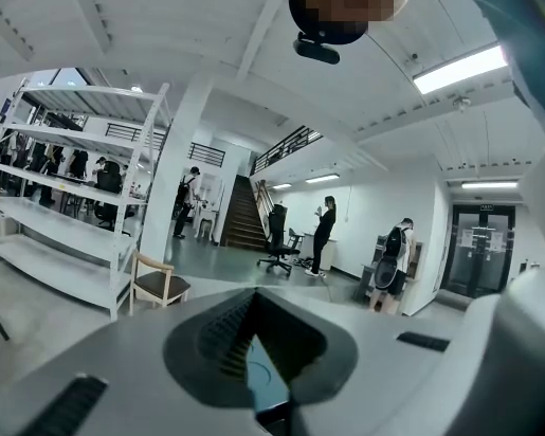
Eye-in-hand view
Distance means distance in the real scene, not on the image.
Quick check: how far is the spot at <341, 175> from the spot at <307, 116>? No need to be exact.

2.3 m

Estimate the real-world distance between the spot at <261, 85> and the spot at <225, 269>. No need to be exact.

2.4 m

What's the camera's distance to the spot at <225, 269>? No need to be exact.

2.1 m

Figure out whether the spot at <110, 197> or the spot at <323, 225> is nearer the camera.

The spot at <110, 197>

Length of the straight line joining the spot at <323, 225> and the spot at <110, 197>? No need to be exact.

3.0 m

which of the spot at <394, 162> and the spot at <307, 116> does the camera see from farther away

The spot at <394, 162>

